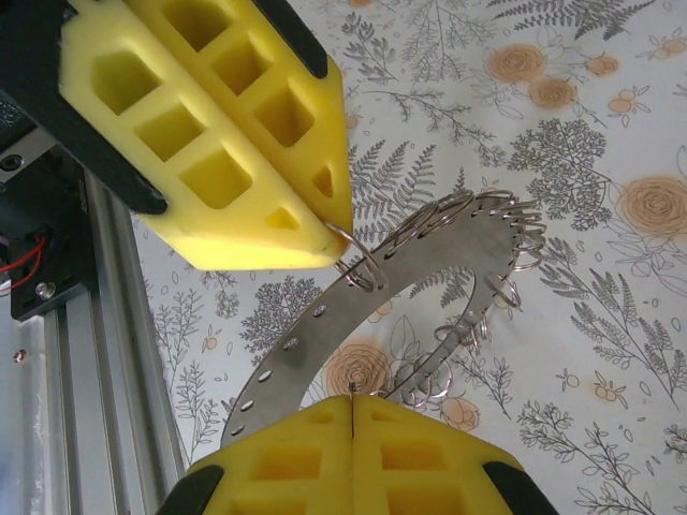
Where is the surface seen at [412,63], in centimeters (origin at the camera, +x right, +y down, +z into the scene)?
(5.4, -15.7, 33.8)

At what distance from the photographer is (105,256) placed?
33.2cm

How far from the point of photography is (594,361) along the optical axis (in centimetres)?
20.7

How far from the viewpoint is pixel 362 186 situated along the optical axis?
0.29 m

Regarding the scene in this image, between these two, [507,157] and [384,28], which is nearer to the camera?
[507,157]

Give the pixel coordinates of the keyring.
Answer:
(306, 335)

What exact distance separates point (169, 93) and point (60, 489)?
285 millimetres

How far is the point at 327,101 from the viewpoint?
0.285ft

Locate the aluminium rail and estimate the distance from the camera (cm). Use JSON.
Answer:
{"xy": [97, 354], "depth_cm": 29.3}

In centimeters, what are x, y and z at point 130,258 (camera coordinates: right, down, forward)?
(-17.1, 0.1, 32.9)

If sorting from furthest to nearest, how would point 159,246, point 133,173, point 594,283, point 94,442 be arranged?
point 159,246
point 94,442
point 594,283
point 133,173

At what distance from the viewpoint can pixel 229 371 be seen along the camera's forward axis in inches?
10.18

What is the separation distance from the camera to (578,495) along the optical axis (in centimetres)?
18.4

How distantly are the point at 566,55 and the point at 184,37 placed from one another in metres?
0.31

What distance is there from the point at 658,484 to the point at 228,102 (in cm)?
22.5

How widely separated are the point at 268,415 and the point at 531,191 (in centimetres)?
21.0

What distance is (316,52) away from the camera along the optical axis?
86 mm

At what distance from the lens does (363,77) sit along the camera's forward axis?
346 millimetres

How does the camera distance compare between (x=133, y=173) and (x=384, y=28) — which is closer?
(x=133, y=173)
